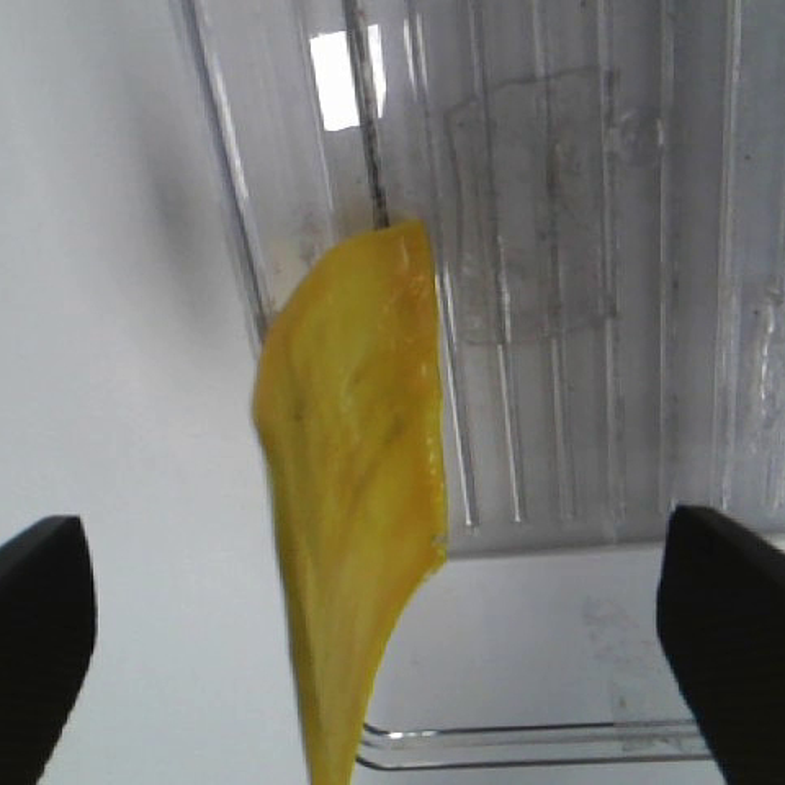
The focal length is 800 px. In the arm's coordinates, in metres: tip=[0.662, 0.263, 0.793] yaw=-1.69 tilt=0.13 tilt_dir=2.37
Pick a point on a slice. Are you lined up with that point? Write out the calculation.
Slice: pixel (347, 393)
Spot straight below the gripper: (388, 419)
Error right in the image ~ -0.008 m
Error up in the image ~ 0.010 m
Image right, in the arm's axes = (cos(yaw), sin(yaw)) = (cos(-1.69), sin(-1.69)) = (-0.119, -0.993)
Image up, in the arm's axes = (-sin(yaw), cos(yaw)) = (0.993, -0.119)
Move = error right * image right + error up * image up = -0.008 * (-0.119, -0.993) + 0.010 * (0.993, -0.119) = (0.011, 0.007) m
New position = tip + move = (0.662, 0.263) + (0.011, 0.007) = (0.673, 0.270) m
Distance to move = sqrt(0.011**2 + 0.007**2) = 0.013 m
Lined up (within 0.02 m)? 0.013 < 0.02, so yes
